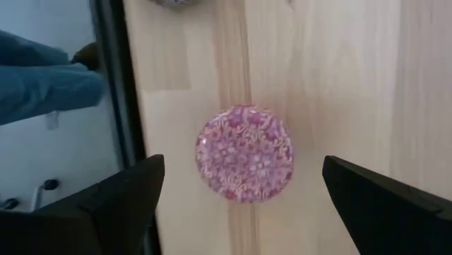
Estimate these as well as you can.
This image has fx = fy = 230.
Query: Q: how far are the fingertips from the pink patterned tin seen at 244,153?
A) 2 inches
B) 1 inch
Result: B) 1 inch
